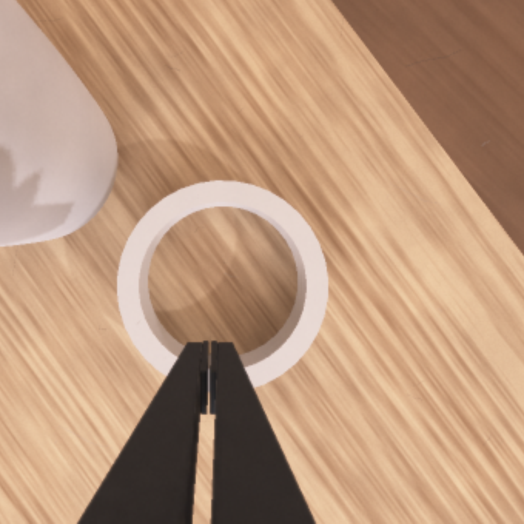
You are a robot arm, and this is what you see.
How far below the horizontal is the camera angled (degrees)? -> 85
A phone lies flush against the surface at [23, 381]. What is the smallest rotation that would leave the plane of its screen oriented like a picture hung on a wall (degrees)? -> 90
